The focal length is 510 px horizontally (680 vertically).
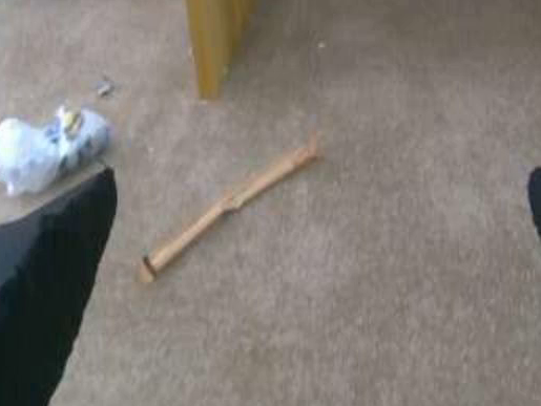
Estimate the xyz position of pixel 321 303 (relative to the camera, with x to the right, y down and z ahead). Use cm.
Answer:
(5.3, 7.8, 52.3)

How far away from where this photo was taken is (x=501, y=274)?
522mm

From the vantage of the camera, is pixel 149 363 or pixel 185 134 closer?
pixel 149 363

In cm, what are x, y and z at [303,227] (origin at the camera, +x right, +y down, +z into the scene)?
(3.8, 2.1, 59.1)

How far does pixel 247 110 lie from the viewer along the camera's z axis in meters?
0.744

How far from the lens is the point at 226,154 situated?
27.02 inches

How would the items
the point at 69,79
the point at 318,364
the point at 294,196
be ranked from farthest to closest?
the point at 69,79 → the point at 294,196 → the point at 318,364

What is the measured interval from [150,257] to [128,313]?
0.052m

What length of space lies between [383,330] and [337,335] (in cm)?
4.5

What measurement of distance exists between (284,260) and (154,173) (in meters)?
0.216

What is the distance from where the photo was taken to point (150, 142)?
2.358 feet

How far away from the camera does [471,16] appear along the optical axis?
0.854 m

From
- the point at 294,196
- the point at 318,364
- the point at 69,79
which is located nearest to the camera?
the point at 318,364

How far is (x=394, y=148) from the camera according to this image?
0.662m

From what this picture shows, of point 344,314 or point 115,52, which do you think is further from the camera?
point 115,52

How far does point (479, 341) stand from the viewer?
47.8cm

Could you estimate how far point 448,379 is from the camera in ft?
1.506

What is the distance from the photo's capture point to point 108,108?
781 mm

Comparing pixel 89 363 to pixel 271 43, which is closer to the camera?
pixel 89 363

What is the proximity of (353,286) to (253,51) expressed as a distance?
42.4 cm

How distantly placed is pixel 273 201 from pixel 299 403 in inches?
8.35

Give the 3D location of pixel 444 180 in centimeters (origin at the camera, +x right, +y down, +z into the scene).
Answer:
(21.3, -2.0, 61.4)

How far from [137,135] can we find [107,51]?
0.745 ft
